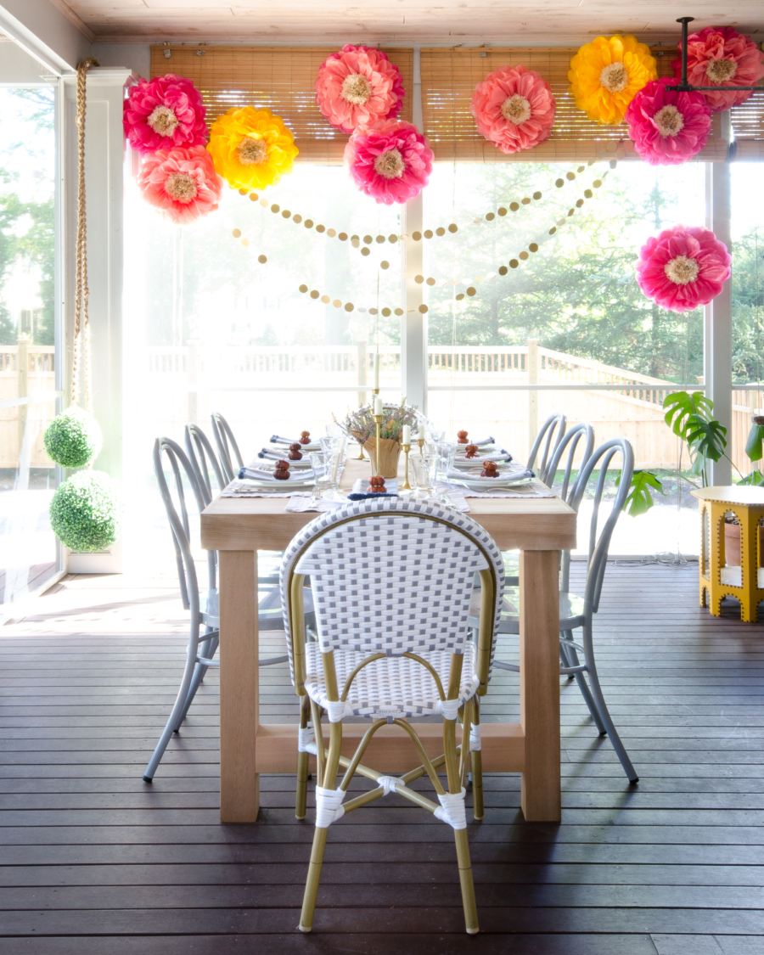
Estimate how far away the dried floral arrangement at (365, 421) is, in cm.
281.4
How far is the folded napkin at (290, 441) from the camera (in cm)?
368.0
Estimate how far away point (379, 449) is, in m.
2.627
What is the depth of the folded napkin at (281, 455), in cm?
320.7
